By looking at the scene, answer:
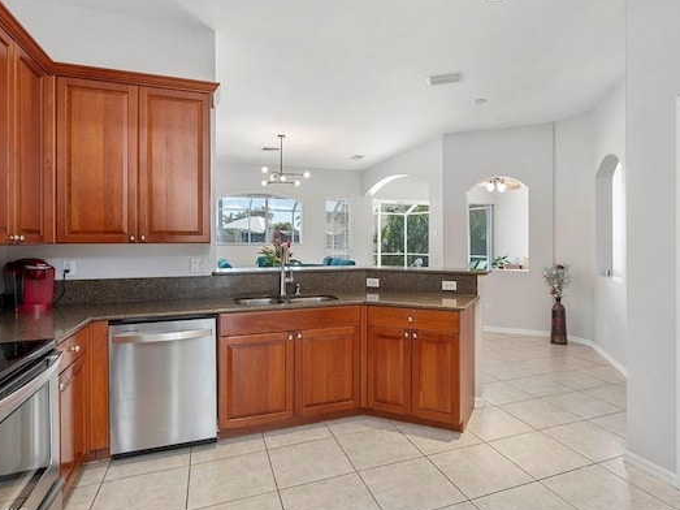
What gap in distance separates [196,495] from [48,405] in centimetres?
89

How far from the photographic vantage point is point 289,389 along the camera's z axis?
2921 millimetres

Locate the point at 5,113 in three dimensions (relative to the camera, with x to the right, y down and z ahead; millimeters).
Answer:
(-1689, -715, 2190)

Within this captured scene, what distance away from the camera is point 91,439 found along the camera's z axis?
8.18 feet

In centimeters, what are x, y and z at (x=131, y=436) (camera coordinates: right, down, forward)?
(-124, 108, 257)

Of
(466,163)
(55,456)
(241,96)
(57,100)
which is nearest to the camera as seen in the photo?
(55,456)

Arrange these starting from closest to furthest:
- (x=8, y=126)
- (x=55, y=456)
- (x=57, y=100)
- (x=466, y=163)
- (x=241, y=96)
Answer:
(x=55, y=456) → (x=8, y=126) → (x=57, y=100) → (x=241, y=96) → (x=466, y=163)

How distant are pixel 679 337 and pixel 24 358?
9.96ft

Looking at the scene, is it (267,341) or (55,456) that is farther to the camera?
(267,341)

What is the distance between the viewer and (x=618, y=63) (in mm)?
3743

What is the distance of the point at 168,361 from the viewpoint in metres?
2.60

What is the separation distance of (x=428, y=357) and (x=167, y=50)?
2928mm

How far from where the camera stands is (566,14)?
2.94 meters

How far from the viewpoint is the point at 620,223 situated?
188 inches

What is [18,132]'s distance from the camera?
2333 mm

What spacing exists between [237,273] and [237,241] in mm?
5752

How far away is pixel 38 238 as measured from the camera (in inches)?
101

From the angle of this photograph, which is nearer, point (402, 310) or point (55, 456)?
point (55, 456)

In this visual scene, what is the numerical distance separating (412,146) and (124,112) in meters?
5.20

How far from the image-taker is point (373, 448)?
2.70 meters

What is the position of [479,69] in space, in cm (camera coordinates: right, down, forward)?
(131, -174, 389)

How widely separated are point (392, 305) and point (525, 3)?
2248 millimetres

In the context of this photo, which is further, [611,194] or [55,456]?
[611,194]
